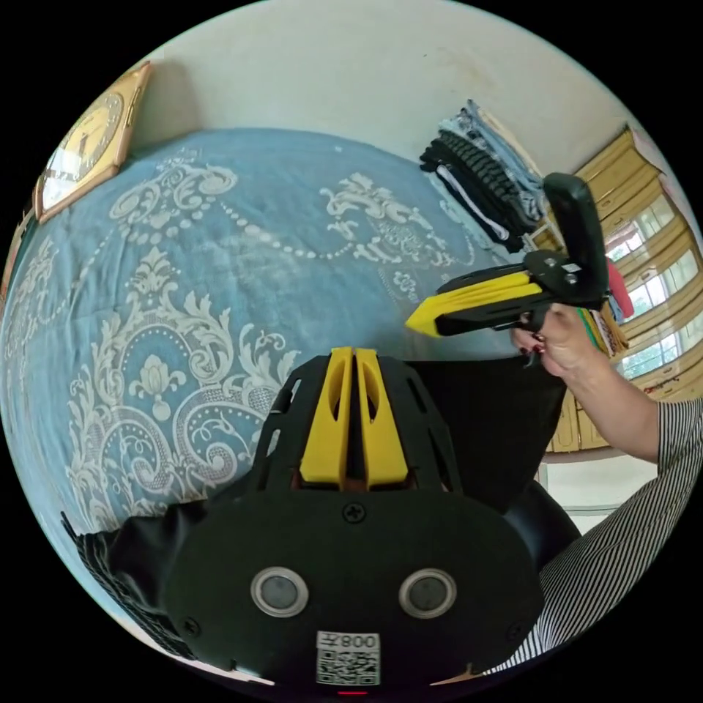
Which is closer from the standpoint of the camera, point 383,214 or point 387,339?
point 387,339

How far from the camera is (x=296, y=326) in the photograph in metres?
0.233

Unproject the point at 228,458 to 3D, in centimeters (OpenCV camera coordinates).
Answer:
(-12.2, 9.8, 16.4)

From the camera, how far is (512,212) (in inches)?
16.75

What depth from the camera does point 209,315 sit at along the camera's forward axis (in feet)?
0.639

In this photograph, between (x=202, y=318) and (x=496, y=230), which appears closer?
(x=202, y=318)

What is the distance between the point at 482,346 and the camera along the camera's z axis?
0.365 metres

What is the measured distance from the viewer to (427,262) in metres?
0.378

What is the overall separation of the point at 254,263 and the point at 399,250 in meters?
0.260

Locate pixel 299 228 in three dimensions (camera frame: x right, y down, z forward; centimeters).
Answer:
(-8.6, -20.4, 27.9)

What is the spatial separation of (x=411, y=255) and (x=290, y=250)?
0.755 feet

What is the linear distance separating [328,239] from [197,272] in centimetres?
20.0

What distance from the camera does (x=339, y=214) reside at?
1.057 feet

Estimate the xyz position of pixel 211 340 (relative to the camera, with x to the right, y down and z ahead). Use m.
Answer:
(-0.153, -0.019, 0.190)

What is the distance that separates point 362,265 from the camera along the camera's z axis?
30.4 centimetres

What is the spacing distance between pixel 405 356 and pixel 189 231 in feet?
1.212

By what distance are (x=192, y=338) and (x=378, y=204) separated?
443mm

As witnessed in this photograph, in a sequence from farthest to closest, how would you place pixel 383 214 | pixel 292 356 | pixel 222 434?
pixel 383 214
pixel 292 356
pixel 222 434

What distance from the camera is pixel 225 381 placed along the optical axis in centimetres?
18.5

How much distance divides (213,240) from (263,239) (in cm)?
7.4

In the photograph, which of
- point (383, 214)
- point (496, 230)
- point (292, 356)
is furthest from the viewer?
point (496, 230)

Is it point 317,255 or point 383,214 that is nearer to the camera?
point 317,255

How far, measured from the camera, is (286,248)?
0.259m
